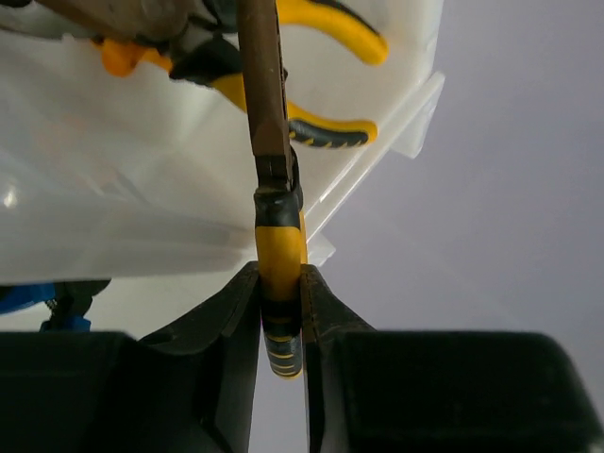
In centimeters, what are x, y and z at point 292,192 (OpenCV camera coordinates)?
(-0.1, -1.2, 11.4)

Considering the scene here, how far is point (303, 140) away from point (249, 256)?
6.5 centimetres

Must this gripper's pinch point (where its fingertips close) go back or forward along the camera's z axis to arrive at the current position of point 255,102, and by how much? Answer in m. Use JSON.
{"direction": "back", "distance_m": 0.051}

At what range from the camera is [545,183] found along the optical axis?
307 mm

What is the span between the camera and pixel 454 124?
0.333 metres

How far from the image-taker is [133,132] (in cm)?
16.5

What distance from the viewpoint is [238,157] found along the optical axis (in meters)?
0.195

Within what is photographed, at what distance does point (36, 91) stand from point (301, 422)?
0.576 m

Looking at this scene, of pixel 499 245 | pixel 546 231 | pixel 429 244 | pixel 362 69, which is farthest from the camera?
pixel 429 244

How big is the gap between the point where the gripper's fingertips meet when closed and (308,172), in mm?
59

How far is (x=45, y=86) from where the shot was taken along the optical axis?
122 mm

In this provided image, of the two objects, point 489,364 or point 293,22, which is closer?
point 489,364

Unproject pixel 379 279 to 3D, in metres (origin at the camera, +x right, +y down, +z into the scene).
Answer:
(0.097, 0.057, 0.425)

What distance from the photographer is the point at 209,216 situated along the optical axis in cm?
19.4

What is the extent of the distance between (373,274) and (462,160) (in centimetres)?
15.9

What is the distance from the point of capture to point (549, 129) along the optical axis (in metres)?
0.295

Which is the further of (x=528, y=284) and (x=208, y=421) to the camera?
(x=528, y=284)

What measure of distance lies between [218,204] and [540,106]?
0.271 m

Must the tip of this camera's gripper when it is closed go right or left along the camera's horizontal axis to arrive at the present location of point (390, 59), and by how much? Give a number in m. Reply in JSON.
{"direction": "right", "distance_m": 0.049}

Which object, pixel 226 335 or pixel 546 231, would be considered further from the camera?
pixel 546 231

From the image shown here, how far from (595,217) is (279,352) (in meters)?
0.298

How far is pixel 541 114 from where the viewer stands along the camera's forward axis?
0.295 metres

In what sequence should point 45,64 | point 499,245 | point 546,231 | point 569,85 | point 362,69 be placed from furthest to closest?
point 499,245 → point 546,231 → point 569,85 → point 362,69 → point 45,64

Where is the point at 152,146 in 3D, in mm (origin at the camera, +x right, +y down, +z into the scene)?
(-70, -41, 180)

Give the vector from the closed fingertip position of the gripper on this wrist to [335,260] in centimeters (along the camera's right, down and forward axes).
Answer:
(5.5, 2.0, 30.4)

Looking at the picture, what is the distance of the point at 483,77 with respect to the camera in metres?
0.309

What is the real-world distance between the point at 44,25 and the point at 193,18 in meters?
0.040
